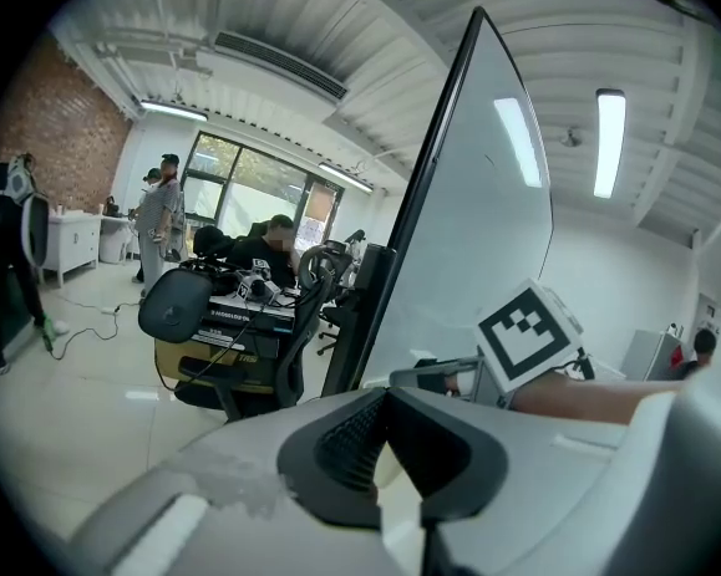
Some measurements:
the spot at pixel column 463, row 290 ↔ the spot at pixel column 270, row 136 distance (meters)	3.79
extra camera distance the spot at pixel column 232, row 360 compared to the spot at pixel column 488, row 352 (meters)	0.46
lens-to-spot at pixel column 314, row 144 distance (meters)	2.68
